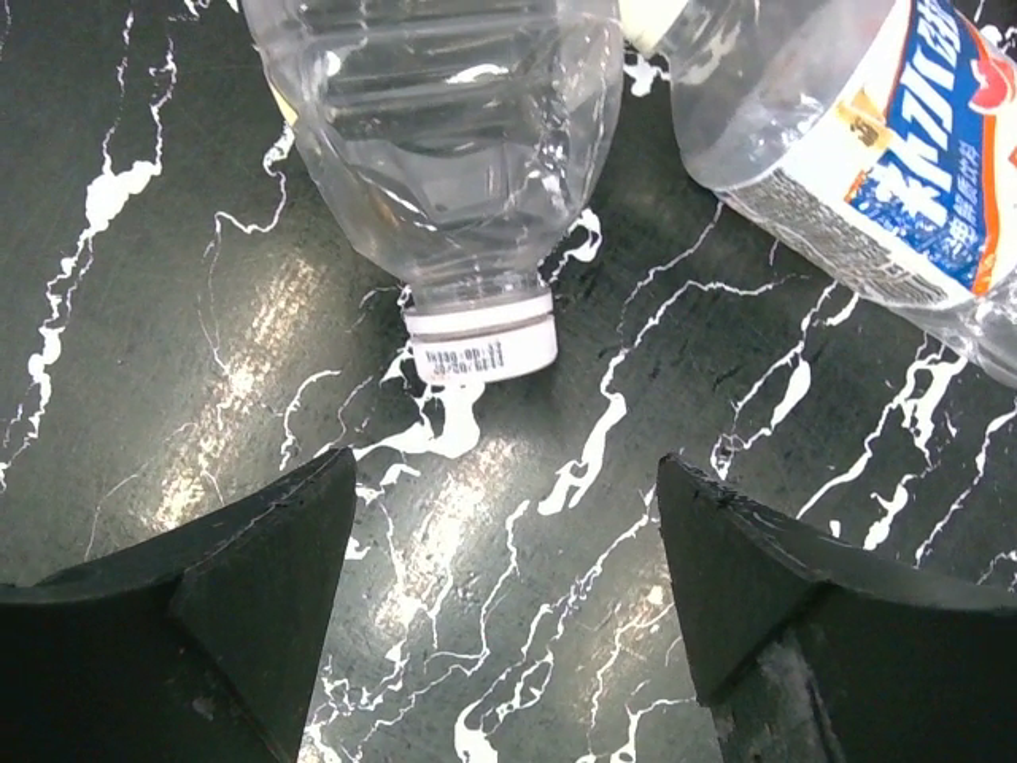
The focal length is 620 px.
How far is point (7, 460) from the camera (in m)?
0.201
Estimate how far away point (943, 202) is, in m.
0.159
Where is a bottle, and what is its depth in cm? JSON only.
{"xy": [852, 123], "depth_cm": 15.1}
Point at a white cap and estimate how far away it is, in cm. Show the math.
Position in the image: (496, 342)
Edge pixels: (413, 350), (555, 332)
Size in pixels = √((555 − 413)² + (350 − 332)²) = 143 px
Actual size ≈ 3.8 cm
Distance from the camera = focal length × actual size ÷ size in pixels = 620 × 3.8 ÷ 143 = 16.5 cm
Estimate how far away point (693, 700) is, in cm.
25.6
